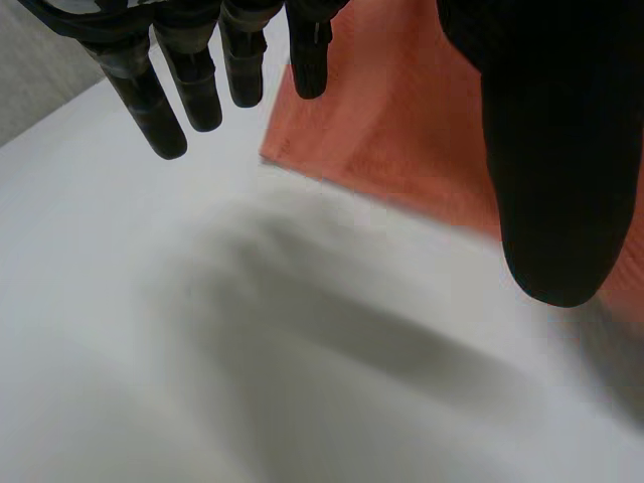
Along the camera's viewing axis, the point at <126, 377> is 7.5 inches out.
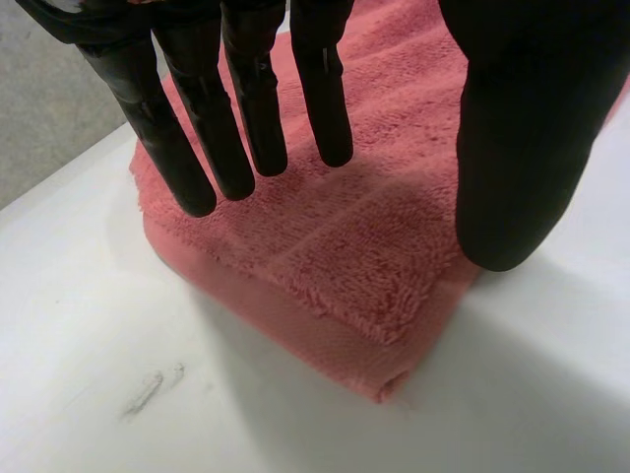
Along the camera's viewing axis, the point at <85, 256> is 10.0 inches out.
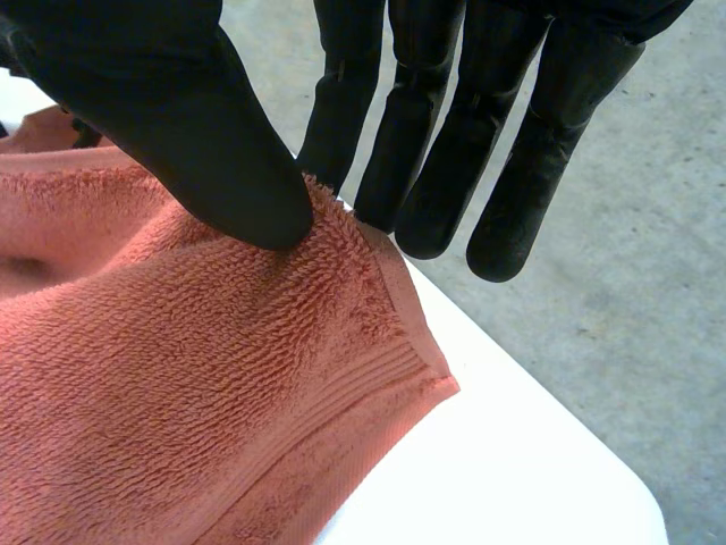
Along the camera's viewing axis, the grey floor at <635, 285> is 24.8 inches out.
